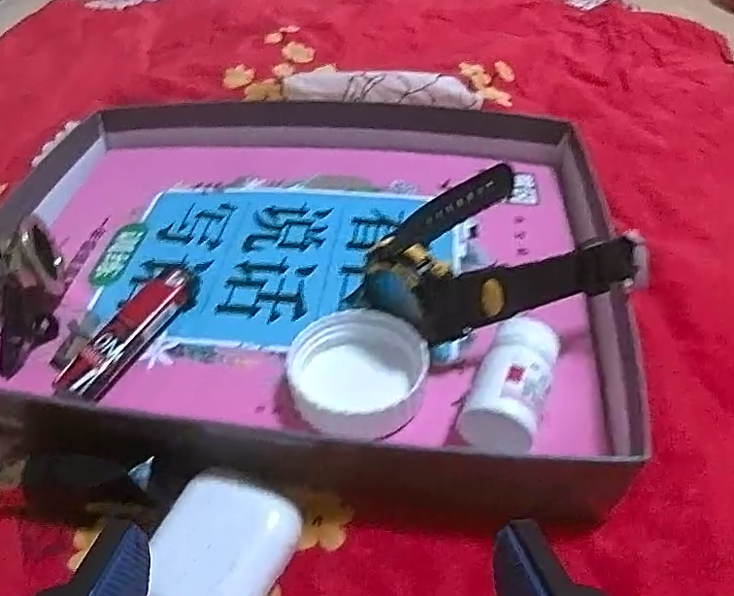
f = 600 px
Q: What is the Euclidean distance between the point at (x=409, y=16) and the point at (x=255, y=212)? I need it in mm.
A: 320 millimetres.
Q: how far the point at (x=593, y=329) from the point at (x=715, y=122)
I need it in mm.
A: 290 millimetres.
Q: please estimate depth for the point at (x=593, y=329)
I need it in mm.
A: 241 millimetres.
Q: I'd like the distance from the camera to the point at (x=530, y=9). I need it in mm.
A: 557 millimetres.
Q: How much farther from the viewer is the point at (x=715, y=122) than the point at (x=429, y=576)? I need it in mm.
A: 227 millimetres.
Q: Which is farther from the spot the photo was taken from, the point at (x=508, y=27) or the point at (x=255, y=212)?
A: The point at (x=508, y=27).
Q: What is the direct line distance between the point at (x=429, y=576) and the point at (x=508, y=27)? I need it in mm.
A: 502 millimetres.
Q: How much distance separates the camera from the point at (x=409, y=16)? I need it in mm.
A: 520 millimetres.
